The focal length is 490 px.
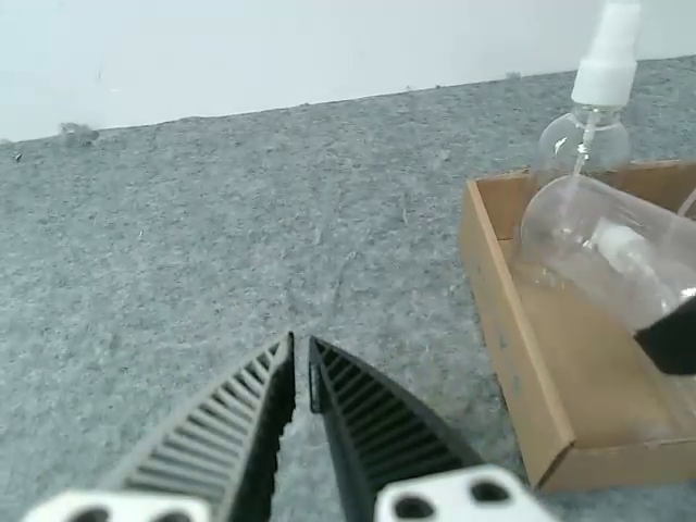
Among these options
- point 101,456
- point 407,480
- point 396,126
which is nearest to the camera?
point 407,480

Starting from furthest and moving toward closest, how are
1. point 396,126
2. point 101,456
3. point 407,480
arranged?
point 396,126
point 101,456
point 407,480

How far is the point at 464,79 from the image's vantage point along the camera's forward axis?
0.567 m

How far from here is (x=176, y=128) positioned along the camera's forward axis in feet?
1.734

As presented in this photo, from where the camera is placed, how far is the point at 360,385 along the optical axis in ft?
0.364

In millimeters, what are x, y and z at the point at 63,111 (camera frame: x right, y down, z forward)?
(-328, -180, 570)

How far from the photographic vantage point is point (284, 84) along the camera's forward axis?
0.562 m

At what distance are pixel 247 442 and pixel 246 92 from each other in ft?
1.765

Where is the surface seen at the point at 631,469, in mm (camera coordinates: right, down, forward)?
(124, 88, 214)

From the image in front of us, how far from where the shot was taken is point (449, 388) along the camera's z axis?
29.5 centimetres

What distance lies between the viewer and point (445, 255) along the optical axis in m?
0.374

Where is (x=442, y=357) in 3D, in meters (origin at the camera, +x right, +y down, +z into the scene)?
(0.060, 0.057, 0.311)

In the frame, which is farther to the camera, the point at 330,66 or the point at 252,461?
the point at 330,66

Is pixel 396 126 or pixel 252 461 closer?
pixel 252 461

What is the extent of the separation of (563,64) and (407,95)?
7.49 inches

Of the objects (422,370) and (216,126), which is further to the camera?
(216,126)

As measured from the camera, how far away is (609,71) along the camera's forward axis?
9.29 inches

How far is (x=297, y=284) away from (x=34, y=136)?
1.421 ft

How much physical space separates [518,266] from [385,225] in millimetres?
113

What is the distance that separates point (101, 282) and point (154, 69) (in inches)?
11.00

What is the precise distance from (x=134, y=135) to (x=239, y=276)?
0.259m

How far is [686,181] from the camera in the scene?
1.045 ft

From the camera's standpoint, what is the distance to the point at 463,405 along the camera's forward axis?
11.27 inches
